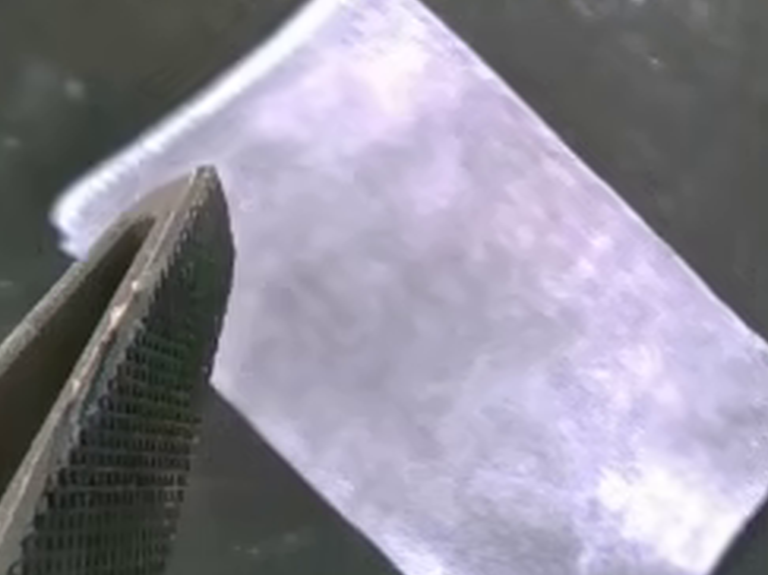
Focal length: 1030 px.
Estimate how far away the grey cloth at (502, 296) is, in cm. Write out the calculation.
True size ≈ 11.3 cm
Opposite edges: (313, 483), (610, 190)
Size in pixels = √((610 − 313)² + (483 − 190)²) = 417 px
Distance = focal length × true size / size in pixels = 1030 × 11.3 / 417 = 27.9 cm
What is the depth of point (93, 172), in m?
0.263
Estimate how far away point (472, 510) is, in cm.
24.6
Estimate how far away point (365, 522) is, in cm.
24.2
